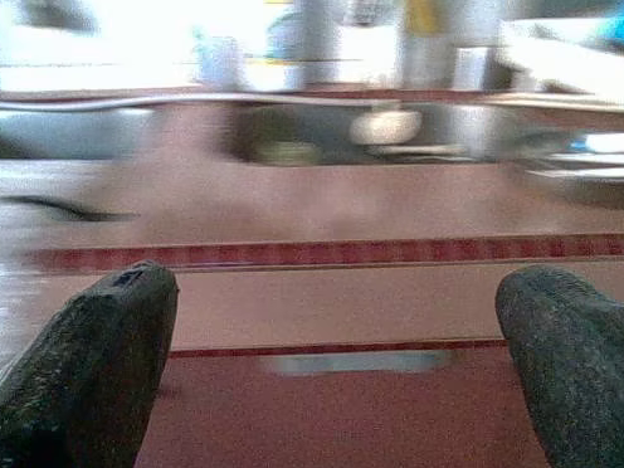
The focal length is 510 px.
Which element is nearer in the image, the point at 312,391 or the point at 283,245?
the point at 283,245

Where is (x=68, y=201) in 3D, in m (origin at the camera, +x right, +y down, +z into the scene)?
(-0.174, -0.023, 0.357)

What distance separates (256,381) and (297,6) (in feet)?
1.697

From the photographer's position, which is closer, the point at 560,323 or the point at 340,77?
the point at 560,323

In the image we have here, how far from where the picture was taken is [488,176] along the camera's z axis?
416mm

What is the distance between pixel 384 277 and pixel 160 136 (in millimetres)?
348

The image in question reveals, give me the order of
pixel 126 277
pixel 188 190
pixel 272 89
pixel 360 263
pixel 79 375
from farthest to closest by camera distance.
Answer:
pixel 272 89, pixel 188 190, pixel 360 263, pixel 126 277, pixel 79 375

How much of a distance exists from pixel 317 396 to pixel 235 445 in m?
0.098

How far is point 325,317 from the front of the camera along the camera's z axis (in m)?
0.323

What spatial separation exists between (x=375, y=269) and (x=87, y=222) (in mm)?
199

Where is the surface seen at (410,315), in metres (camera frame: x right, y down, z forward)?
(0.063, 0.052, 0.326)

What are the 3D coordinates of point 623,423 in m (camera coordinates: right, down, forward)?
(0.039, 0.024, 0.064)

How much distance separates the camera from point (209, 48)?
26.97 inches

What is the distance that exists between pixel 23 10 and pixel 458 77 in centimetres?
63.7

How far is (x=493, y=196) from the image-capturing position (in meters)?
0.381

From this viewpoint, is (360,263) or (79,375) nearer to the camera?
(79,375)

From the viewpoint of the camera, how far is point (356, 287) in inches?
12.26

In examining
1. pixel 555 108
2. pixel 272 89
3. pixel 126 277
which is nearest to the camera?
pixel 126 277

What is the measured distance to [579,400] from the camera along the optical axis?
0.073m

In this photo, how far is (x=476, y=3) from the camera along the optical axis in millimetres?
737

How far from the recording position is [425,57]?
74.2 cm

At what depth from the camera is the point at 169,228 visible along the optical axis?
33.8cm
